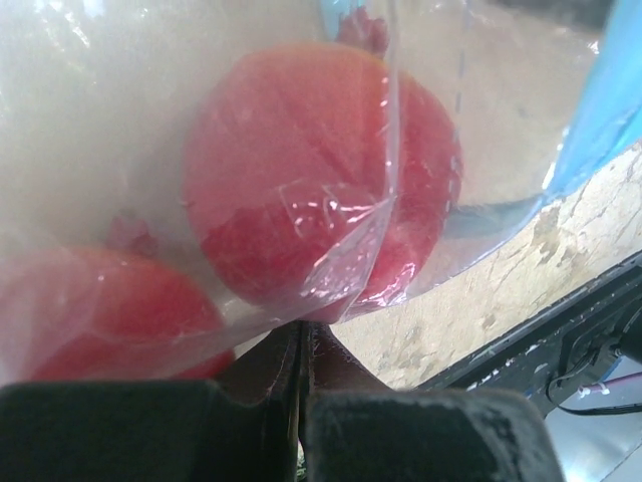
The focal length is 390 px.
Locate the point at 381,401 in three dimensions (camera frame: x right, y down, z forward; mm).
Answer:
(5, 14, 34)

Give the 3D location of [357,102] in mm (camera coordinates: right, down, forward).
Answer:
(9, -39, 108)

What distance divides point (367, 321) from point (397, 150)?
0.380ft

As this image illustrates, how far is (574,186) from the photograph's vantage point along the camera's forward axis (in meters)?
0.25

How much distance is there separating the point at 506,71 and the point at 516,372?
24.8 cm

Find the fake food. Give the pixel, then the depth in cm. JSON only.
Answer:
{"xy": [311, 171], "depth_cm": 10.5}

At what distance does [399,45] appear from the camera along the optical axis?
0.15 metres

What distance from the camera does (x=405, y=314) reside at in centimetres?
22.0

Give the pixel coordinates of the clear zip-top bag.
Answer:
(482, 121)

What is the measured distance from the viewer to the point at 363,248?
4.39 inches

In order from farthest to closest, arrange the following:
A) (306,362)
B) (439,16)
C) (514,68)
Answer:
(514,68), (439,16), (306,362)

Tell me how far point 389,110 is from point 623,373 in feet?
1.62

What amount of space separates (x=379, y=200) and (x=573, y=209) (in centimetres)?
21.8

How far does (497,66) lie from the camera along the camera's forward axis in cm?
18.1

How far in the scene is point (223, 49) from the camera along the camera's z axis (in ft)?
0.38

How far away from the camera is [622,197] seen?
294 millimetres

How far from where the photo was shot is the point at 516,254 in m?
0.25

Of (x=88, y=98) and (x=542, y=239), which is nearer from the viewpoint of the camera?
(x=88, y=98)

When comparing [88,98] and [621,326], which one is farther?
[621,326]
